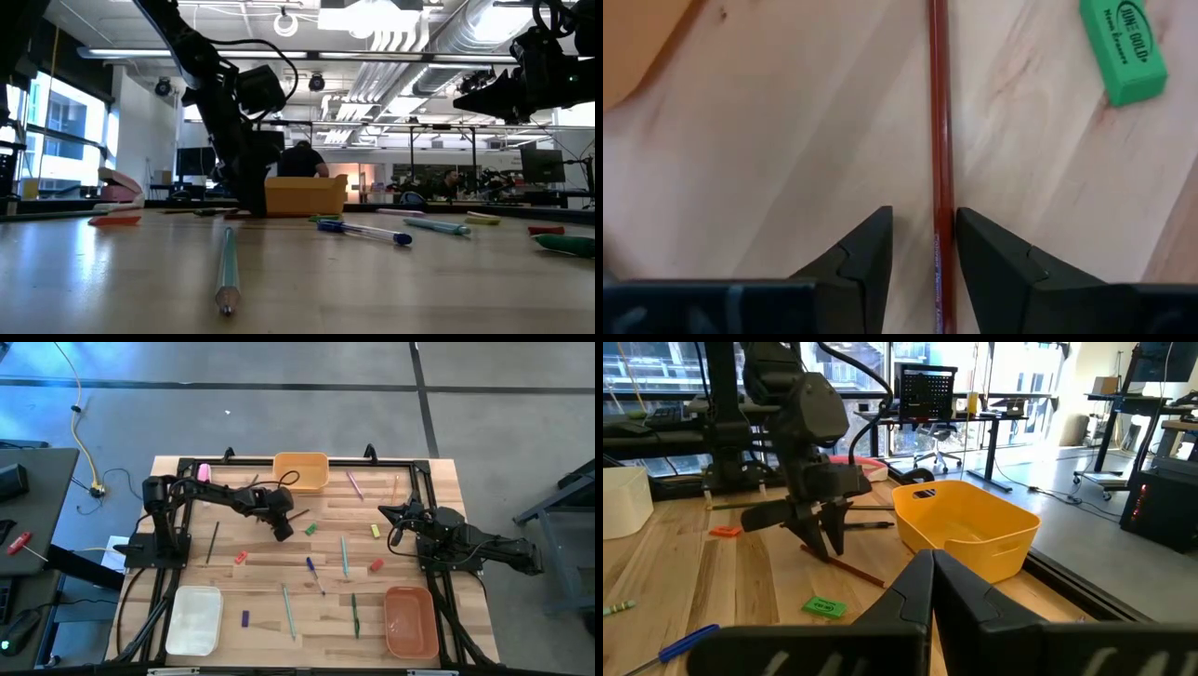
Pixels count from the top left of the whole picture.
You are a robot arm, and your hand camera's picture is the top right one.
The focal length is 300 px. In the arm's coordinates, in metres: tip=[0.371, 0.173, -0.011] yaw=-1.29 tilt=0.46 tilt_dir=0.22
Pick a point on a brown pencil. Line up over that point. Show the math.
Brown pencil: at (939, 130)
Going straight down, the gripper lands at: (930, 222)
Error right in the picture ~ 0.003 m
Error up in the picture ~ 0.033 m
Picture right, in the arm's axes = (cos(yaw), sin(yaw)) = (cos(-1.29), sin(-1.29)) = (0.277, -0.961)
Picture up, in the arm's axes = (-sin(yaw), cos(yaw)) = (0.961, 0.277)
Move = error right * picture right + error up * picture up = 0.003 * (0.277, -0.961) + 0.033 * (0.961, 0.277) = (0.033, 0.006) m
New position = tip + move = (0.371, 0.173) + (0.033, 0.006) = (0.404, 0.179) m
Length of the move = sqrt(0.033**2 + 0.006**2) = 0.034 m
Already lined up (within 0.02 m)? 0.034 >= 0.02, so no
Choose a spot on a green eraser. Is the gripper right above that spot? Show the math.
Green eraser: at (1124, 46)
Going straight down, the gripper lands at: (930, 222)
Error right in the picture ~ 0.074 m
Error up in the picture ~ 0.065 m
Picture right, in the arm's axes = (cos(yaw), sin(yaw)) = (cos(-1.29), sin(-1.29)) = (0.277, -0.961)
Picture up, in the arm's axes = (-sin(yaw), cos(yaw)) = (0.961, 0.277)
Move = error right * picture right + error up * picture up = 0.074 * (0.277, -0.961) + 0.065 * (0.961, 0.277) = (0.083, -0.053) m
New position = tip + move = (0.371, 0.173) + (0.083, -0.053) = (0.454, 0.120) m
Length of the move = sqrt(0.083**2 + (-0.053)**2) = 0.098 m
Lined up (within 0.02 m)? 0.098 >= 0.02, so no
